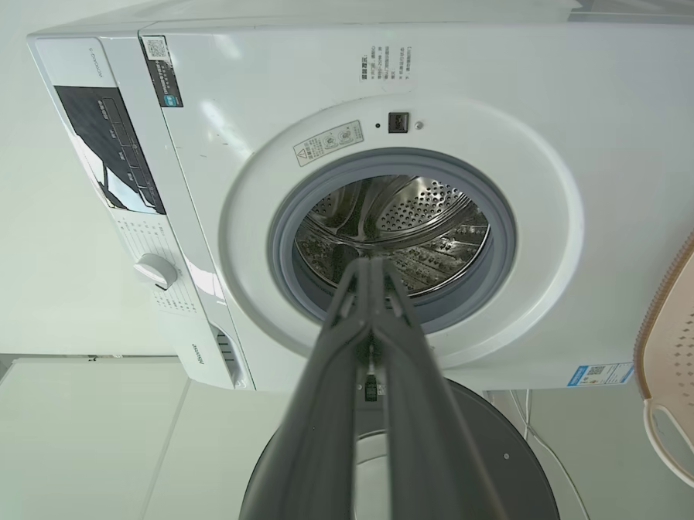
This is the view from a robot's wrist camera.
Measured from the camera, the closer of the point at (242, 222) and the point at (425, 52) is the point at (425, 52).
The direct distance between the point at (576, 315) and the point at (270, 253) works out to 0.473 meters.
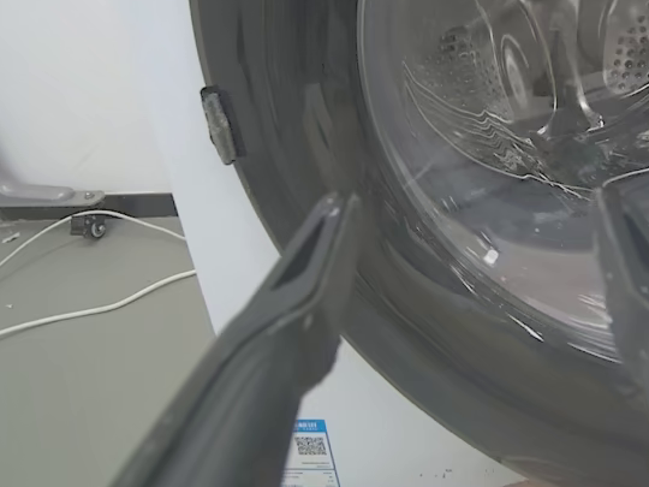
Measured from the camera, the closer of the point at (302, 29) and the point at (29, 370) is the point at (302, 29).
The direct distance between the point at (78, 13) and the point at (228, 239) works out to 0.755 meters.
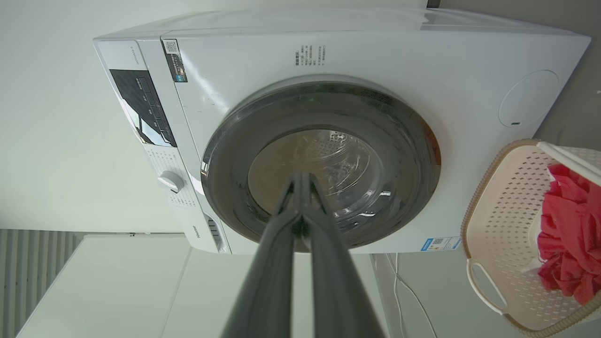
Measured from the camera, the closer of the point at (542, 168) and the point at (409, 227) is the point at (542, 168).
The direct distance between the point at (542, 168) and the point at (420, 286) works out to 0.800 meters.
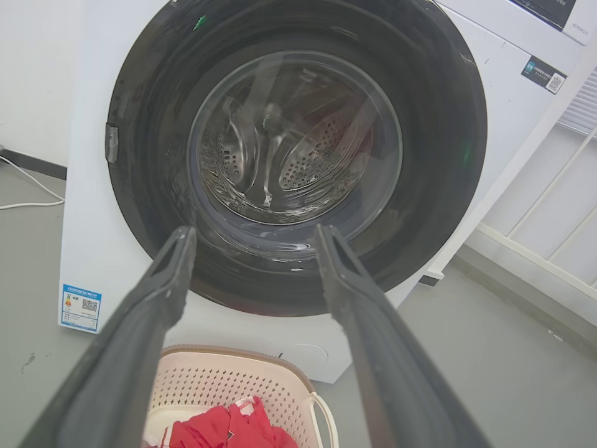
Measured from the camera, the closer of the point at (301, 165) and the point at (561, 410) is the point at (301, 165).
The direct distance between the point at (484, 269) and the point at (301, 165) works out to 1.604 meters.
